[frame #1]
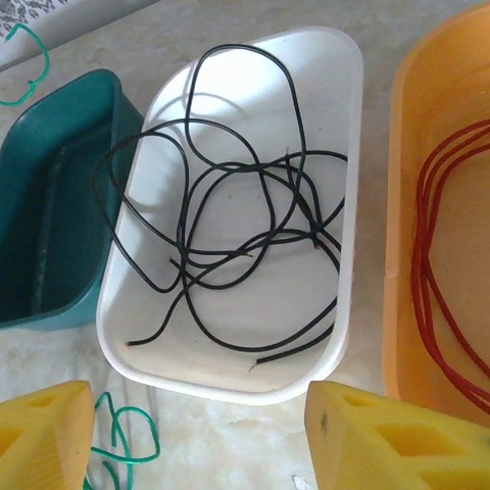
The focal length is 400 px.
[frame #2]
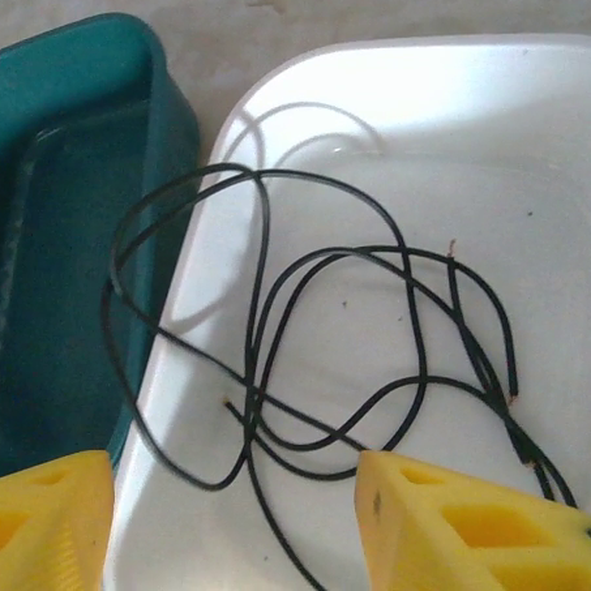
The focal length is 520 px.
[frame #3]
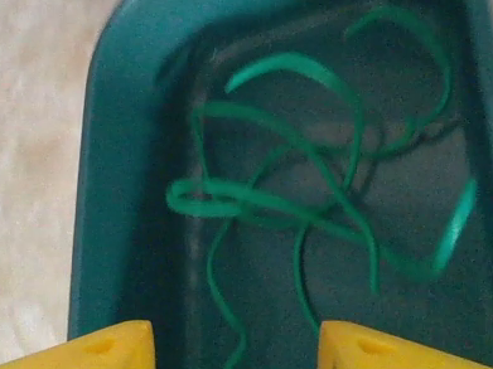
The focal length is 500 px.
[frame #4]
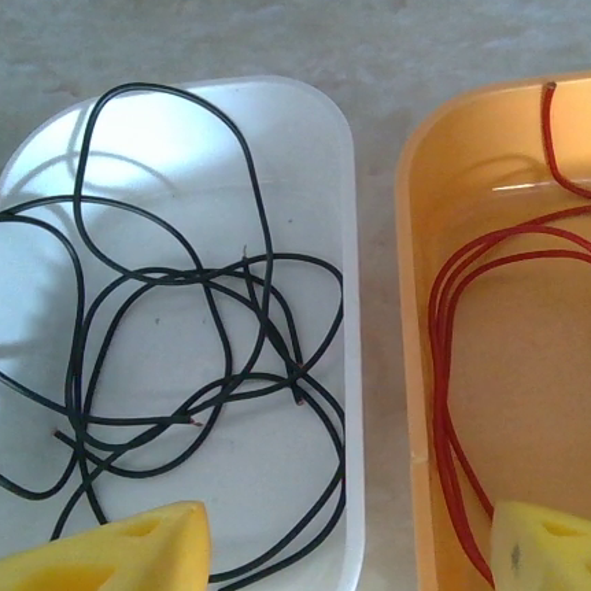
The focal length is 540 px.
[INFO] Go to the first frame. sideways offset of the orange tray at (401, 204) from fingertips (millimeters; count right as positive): 102
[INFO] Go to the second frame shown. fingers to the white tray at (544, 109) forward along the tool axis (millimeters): 131
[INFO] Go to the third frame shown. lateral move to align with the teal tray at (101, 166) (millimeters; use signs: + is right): -58
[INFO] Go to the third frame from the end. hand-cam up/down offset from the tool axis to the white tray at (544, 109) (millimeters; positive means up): 48
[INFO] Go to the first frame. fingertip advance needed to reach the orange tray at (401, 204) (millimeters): 121
